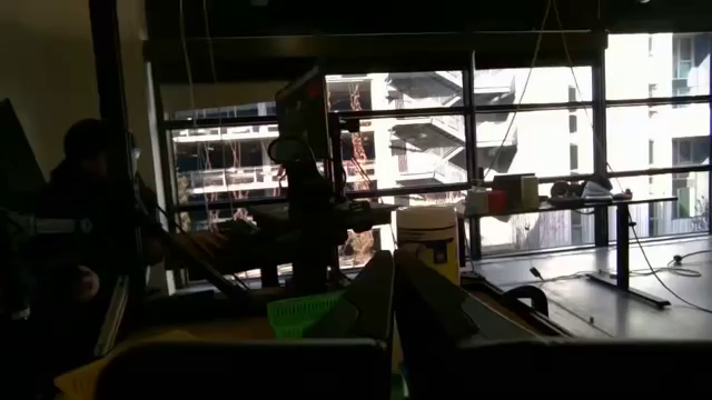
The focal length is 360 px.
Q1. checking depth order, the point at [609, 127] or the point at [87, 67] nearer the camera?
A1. point at [87, 67]

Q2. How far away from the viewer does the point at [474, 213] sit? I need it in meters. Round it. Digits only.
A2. 2.3

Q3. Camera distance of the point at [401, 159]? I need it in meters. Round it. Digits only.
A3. 3.7

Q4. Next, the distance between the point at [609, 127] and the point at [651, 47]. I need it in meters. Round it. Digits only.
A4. 1.0

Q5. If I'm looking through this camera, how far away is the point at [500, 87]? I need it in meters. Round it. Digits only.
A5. 3.7

